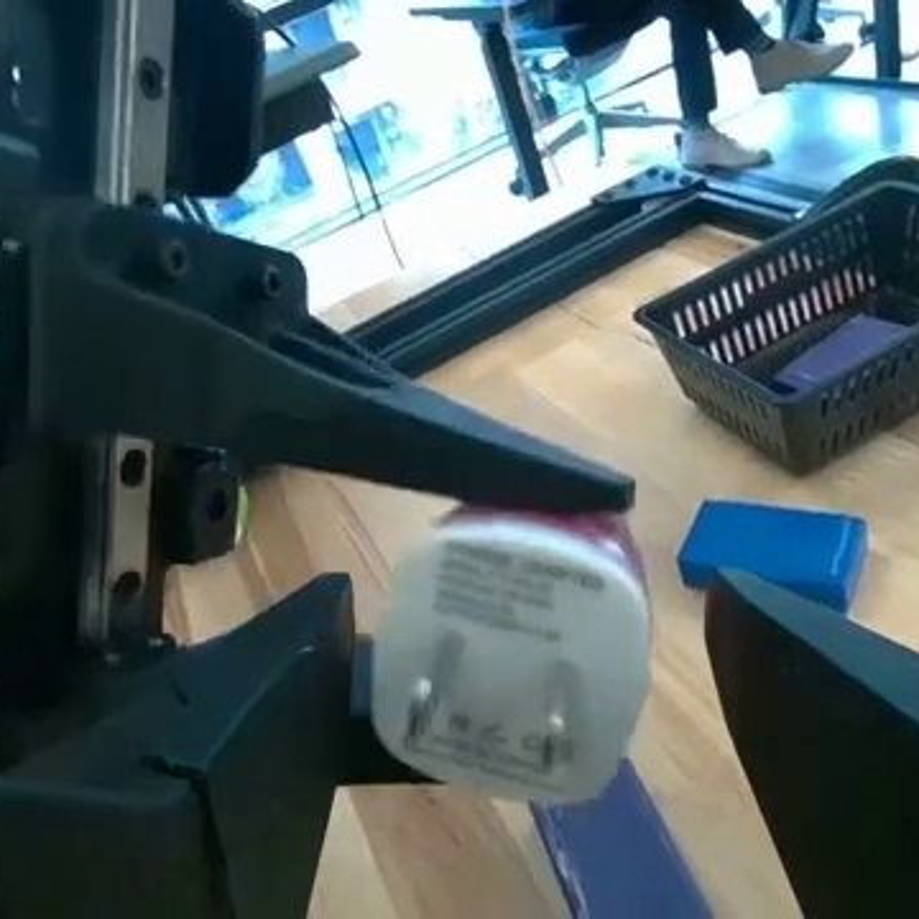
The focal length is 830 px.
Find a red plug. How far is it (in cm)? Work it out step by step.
Pixel: (506, 639)
Endpoints: (502, 794), (519, 511)
Apparent span = sqrt((519 - 502)^2 + (794 - 511)^2) = 284 px
Physical span ≈ 3.2 cm
Distance from the camera = focal length * physical span / apparent span = 830 * 3.2 / 284 = 9.4 cm
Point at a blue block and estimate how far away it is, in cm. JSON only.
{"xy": [769, 547], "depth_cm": 30.7}
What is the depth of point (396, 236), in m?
3.06
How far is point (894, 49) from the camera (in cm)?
290.9
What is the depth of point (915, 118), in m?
2.62
